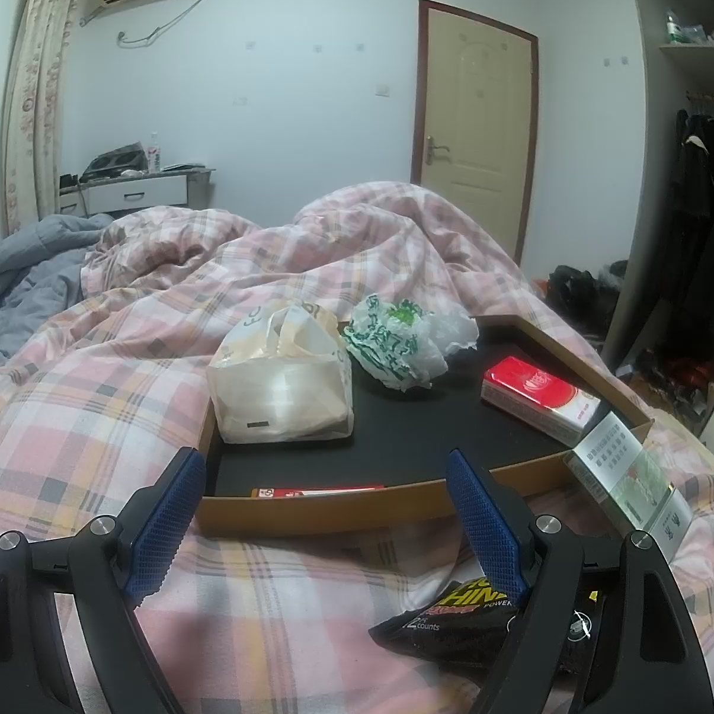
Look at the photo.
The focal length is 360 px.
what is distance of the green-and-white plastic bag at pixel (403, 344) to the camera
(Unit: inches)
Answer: Roughly 10.6 in
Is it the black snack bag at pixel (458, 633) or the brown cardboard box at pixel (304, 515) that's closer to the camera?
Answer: The black snack bag
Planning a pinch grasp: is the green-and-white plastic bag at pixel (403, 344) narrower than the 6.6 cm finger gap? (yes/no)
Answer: No
